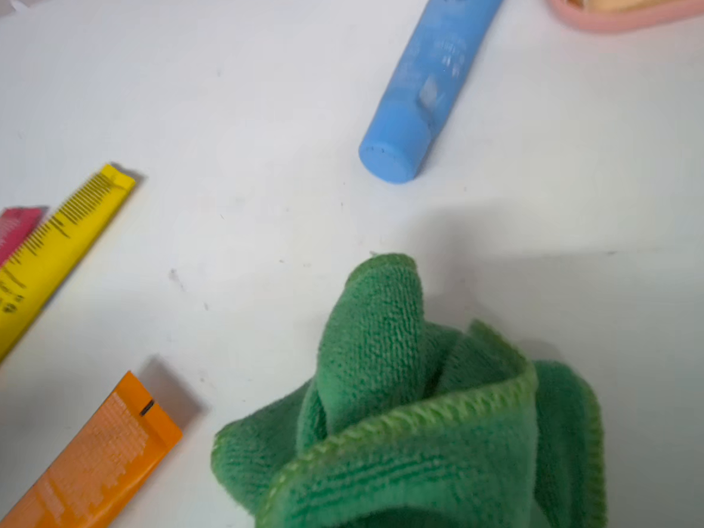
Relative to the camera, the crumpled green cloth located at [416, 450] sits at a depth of 65 mm.
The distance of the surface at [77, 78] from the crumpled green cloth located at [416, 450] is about 375 mm.
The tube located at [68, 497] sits 167 mm from the camera.
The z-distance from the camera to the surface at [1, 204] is 301 mm.
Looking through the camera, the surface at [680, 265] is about 131 mm away.
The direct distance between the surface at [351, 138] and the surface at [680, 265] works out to 140 mm.
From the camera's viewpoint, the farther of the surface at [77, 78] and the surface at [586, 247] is the surface at [77, 78].
